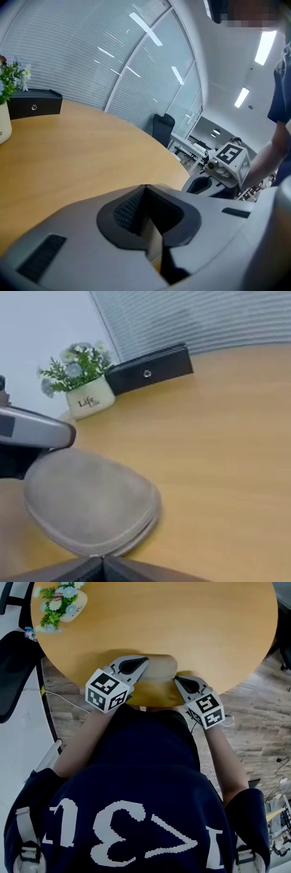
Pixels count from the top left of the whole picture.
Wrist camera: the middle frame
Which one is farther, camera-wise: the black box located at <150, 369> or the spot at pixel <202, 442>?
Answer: The black box located at <150, 369>.
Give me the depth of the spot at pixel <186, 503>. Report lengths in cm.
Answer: The camera is 14.9 cm from the spot at pixel <186, 503>.
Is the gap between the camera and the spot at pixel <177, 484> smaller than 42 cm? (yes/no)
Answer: Yes
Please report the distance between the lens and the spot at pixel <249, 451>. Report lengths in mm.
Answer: About 184 mm.
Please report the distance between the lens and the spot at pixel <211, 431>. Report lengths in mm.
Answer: Close to 238 mm.
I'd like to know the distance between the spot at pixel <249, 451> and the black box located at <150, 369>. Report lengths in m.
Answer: Roughly 0.406 m.
